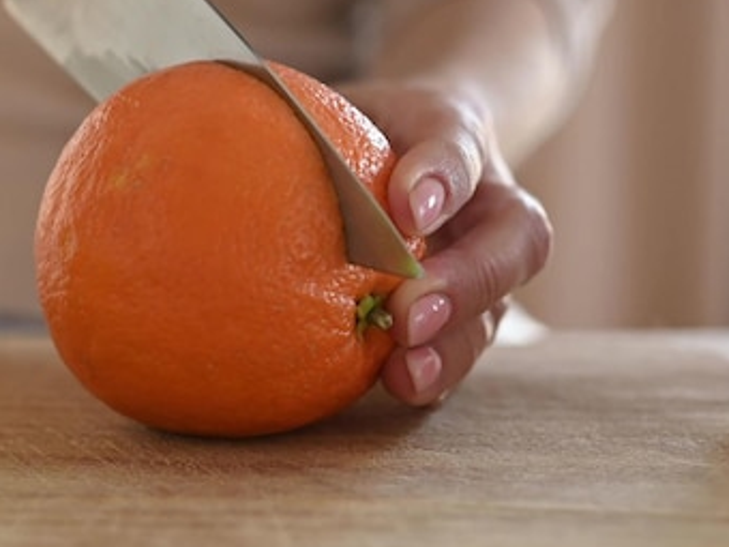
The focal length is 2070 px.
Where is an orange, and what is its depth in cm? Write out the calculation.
Position in the image: (211, 256)
Endpoints: (164, 71), (258, 432)
Span in the image = sqrt((258 - 164)^2 + (432 - 71)^2) = 373 px
Physical span ≈ 8.3 cm
Depth = focal length * physical span / span in the image = 2070 * 8.3 / 373 = 46.1 cm
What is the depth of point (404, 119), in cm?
51.3
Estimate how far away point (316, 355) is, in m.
0.465
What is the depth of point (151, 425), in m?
0.496
